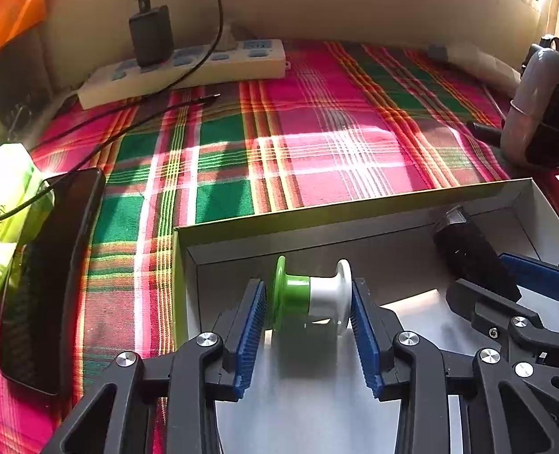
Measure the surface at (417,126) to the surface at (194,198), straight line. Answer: 0.203 meters
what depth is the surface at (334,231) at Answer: 0.141 meters
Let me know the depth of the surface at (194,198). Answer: 0.170 meters
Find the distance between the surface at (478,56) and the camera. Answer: 0.281 meters
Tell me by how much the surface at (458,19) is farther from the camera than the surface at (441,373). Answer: 0.243 meters
